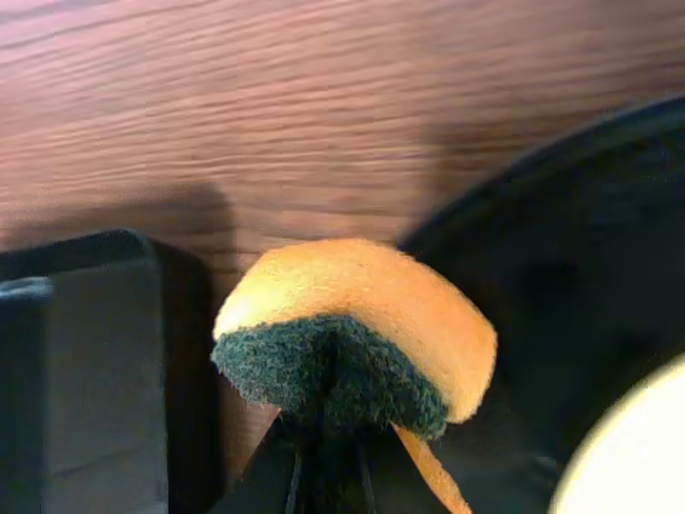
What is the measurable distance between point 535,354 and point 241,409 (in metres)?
0.124

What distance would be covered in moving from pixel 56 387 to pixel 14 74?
0.205 m

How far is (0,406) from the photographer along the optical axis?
273mm

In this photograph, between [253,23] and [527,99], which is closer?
[527,99]

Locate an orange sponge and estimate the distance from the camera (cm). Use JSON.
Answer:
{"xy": [350, 356], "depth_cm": 8.5}

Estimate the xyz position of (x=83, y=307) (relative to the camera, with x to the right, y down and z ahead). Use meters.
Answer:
(-0.143, 0.028, 0.251)

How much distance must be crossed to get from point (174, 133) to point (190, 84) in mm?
26

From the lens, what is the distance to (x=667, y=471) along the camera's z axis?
0.455 ft

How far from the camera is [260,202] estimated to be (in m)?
0.210

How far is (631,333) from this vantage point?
0.481ft

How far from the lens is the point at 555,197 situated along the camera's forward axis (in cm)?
15.6

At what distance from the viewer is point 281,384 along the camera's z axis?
86mm

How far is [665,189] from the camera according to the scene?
0.145 metres

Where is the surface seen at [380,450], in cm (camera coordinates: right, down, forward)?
(0.6, 2.9, 7.0)

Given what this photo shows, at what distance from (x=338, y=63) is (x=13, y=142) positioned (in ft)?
0.755

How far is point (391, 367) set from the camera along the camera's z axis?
8.4 centimetres

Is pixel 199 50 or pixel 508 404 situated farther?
pixel 199 50

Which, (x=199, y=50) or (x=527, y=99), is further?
(x=199, y=50)
